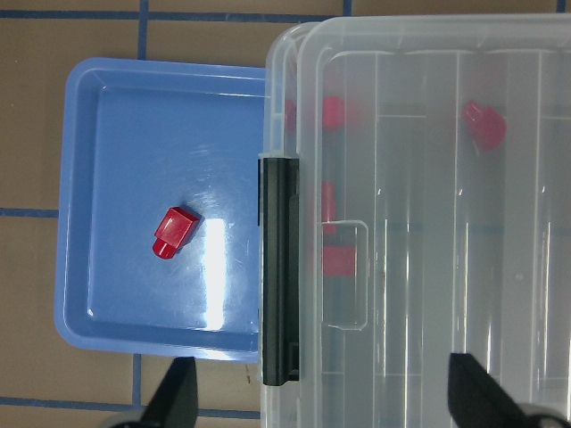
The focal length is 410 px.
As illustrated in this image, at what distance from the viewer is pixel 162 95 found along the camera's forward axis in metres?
0.485

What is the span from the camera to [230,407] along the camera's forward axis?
0.501m

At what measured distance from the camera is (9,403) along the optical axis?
51.4 cm

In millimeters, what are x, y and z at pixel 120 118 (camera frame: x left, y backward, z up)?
(197, -488, 115)

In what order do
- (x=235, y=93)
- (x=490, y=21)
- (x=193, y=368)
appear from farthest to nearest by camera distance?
(x=235, y=93)
(x=490, y=21)
(x=193, y=368)

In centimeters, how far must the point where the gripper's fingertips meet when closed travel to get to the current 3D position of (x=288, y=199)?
16.8

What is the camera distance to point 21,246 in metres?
0.501

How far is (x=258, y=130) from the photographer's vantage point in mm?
484

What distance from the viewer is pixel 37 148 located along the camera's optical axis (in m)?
0.494

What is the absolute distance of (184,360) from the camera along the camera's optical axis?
14.1 cm

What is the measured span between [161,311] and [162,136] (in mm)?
209

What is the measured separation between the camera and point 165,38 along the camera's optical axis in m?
0.483

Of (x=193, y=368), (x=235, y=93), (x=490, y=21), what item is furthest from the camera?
(x=235, y=93)

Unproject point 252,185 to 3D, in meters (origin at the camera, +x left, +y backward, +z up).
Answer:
(0.042, -0.487, 0.035)

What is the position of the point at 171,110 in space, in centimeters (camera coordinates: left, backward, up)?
(13.6, -48.5, 12.4)

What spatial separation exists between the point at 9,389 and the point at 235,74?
474 mm

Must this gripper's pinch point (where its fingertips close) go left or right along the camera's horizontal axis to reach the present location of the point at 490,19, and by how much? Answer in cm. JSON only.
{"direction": "right", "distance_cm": 13.0}

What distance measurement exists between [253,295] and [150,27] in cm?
33.8

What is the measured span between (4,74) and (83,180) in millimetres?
164

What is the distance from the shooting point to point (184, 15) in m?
0.482

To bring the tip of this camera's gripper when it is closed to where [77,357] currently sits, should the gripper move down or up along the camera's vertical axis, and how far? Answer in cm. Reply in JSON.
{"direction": "down", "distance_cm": 11.6}

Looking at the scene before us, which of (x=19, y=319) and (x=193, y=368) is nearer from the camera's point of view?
(x=193, y=368)

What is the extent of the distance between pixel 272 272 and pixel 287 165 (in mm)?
81

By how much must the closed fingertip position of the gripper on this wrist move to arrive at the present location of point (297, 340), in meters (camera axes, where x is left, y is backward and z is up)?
(0.005, -0.158, -0.038)

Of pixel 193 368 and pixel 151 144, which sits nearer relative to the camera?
pixel 193 368

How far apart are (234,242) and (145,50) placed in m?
0.249

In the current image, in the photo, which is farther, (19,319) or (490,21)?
(19,319)
